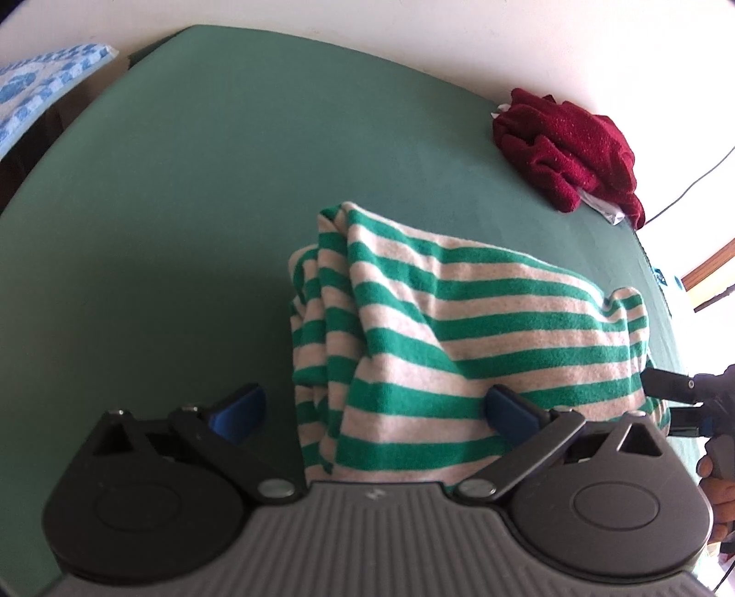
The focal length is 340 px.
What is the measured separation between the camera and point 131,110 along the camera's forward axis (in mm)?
197

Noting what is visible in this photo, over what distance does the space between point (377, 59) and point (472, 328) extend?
455 millimetres

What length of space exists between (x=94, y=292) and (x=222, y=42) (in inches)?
14.45

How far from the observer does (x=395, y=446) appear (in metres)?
0.112

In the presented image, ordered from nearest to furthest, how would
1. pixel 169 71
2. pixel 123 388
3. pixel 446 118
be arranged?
pixel 123 388 → pixel 169 71 → pixel 446 118

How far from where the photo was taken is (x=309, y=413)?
0.438 ft

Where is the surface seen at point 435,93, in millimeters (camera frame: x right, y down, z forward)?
(79, -294, 400)

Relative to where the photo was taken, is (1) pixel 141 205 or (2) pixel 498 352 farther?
(1) pixel 141 205

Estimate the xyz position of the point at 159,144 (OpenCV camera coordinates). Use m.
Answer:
(-0.160, -0.119, 0.192)

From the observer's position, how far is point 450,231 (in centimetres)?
25.4

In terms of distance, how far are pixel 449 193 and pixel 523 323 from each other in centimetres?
17.1

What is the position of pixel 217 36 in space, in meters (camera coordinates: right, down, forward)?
(-0.211, -0.356, 0.306)

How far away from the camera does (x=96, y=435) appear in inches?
2.53

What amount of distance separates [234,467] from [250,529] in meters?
0.020

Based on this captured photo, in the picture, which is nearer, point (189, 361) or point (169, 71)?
point (189, 361)

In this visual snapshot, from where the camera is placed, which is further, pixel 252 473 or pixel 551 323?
pixel 551 323

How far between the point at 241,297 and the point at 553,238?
300 millimetres

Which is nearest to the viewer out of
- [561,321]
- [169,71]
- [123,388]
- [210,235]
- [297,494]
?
[297,494]

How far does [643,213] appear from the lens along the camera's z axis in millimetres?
410

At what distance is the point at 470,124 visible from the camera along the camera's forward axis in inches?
15.07

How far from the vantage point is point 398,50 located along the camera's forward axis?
0.407 metres

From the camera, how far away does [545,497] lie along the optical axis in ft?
0.178

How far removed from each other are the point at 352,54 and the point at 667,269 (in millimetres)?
1117
